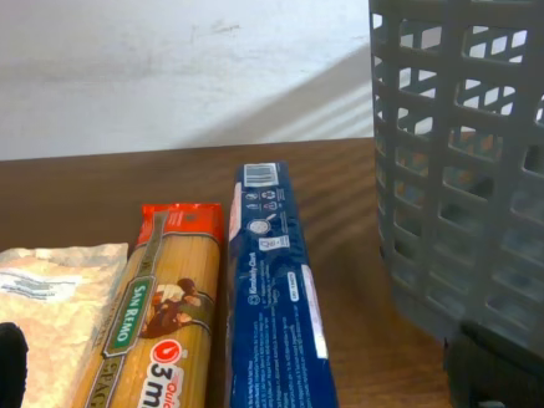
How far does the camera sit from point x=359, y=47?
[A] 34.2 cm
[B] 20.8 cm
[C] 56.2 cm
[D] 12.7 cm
[C] 56.2 cm

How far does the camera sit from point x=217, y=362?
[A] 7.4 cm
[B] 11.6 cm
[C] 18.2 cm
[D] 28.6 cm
[D] 28.6 cm

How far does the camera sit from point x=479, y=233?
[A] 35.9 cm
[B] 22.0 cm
[B] 22.0 cm

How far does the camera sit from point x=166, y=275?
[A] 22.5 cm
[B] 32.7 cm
[B] 32.7 cm

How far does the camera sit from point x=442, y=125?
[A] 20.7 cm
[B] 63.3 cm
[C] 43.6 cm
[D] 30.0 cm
[A] 20.7 cm

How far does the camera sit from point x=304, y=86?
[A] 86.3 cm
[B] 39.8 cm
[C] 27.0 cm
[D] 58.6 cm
[D] 58.6 cm

